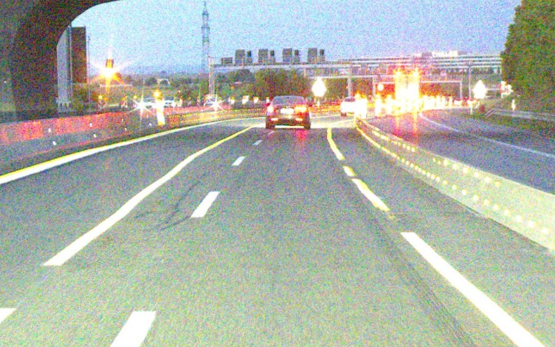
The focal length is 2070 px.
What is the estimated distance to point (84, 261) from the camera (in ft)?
61.7

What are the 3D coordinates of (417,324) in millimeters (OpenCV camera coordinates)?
(947, 1018, 14096)

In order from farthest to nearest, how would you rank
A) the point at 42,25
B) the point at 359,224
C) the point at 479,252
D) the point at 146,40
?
1. the point at 42,25
2. the point at 146,40
3. the point at 359,224
4. the point at 479,252

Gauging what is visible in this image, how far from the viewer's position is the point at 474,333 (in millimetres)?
13566

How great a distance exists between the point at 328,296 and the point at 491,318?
6.22 feet

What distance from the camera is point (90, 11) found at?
75157mm

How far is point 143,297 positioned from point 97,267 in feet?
8.39

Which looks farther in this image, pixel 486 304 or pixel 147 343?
pixel 486 304

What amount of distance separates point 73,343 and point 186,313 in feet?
5.95

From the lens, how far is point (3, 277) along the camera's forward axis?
1738 centimetres

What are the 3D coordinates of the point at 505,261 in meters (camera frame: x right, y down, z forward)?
(2.12, 0.81, 19.24)

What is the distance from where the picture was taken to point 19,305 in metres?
15.0

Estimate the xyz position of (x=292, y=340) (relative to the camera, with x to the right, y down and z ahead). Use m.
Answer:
(0.09, 1.04, 13.02)

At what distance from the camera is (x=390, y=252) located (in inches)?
791

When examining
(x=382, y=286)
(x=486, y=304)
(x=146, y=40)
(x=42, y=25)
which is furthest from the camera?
(x=42, y=25)

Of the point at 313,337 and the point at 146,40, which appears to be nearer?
the point at 313,337

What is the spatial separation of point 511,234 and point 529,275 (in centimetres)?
506

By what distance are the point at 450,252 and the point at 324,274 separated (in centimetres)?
278

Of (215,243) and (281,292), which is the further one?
(215,243)

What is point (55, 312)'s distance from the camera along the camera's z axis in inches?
574

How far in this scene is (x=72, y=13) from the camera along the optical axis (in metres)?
74.0

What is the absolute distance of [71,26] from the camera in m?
73.7

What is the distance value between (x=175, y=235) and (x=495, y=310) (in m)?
8.06
